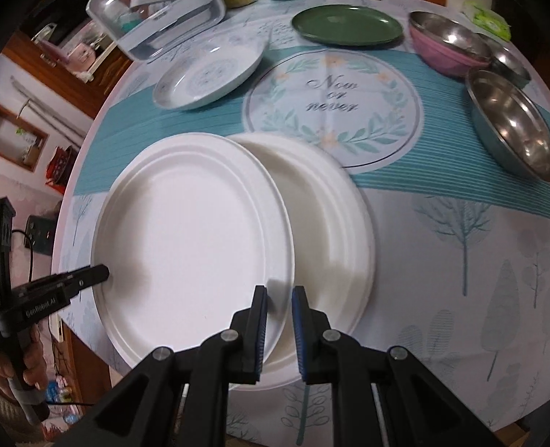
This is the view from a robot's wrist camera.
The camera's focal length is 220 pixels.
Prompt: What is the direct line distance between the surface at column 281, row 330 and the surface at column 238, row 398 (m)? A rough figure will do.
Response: 0.11 meters

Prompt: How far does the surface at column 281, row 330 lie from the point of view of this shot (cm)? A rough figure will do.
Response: 12 centimeters

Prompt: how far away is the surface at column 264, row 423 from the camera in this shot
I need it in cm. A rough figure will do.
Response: 14 centimeters

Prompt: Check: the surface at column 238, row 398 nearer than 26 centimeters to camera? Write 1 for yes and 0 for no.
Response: 1

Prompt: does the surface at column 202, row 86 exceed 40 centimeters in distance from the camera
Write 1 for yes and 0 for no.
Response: 0

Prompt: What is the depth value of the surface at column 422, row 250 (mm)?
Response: 148 millimeters

